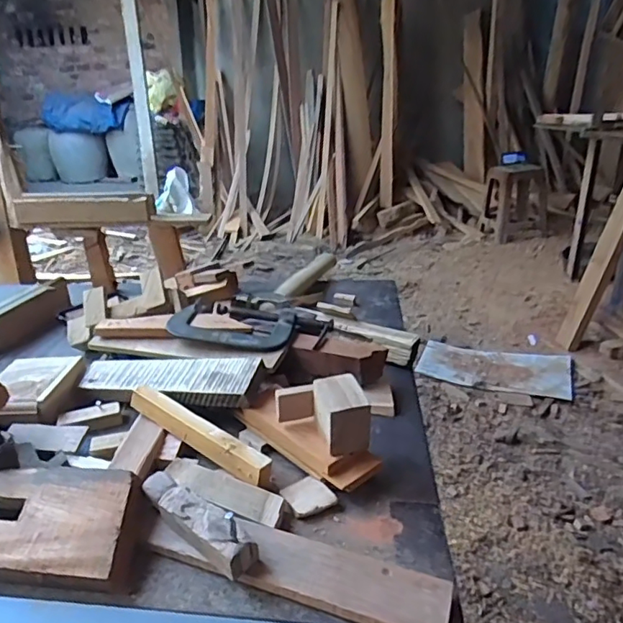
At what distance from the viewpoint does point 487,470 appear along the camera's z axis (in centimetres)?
163.5

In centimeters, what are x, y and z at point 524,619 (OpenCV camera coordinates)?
(44.2, 64.9, 118.6)

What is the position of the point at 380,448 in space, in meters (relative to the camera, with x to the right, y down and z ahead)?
(0.066, 0.136, 0.547)

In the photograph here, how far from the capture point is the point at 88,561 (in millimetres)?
386

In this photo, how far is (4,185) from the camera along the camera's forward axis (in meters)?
1.788

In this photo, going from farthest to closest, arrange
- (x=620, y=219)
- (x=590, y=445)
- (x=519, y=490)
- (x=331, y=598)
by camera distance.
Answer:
(x=620, y=219) → (x=590, y=445) → (x=519, y=490) → (x=331, y=598)

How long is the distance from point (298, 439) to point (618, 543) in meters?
1.215

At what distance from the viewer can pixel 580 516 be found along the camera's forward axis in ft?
4.743

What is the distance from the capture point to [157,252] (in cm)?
86.8

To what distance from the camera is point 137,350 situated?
653 millimetres

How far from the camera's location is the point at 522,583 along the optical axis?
125.7 cm

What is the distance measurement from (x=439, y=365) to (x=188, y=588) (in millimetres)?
1904

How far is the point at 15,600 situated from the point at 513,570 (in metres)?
1.191

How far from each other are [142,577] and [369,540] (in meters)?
0.181

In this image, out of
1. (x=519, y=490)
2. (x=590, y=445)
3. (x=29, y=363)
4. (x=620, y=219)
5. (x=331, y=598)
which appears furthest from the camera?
(x=620, y=219)

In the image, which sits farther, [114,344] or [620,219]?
[620,219]

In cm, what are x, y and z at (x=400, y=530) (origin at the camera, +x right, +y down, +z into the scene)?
(7.1, 18.0, 45.2)

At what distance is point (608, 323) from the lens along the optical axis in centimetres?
217.0

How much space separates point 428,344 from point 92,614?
6.876 ft

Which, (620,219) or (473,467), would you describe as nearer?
(473,467)

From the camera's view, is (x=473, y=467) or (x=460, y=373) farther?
(x=460, y=373)

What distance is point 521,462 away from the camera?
65.69 inches

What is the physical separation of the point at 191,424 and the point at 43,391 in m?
0.188
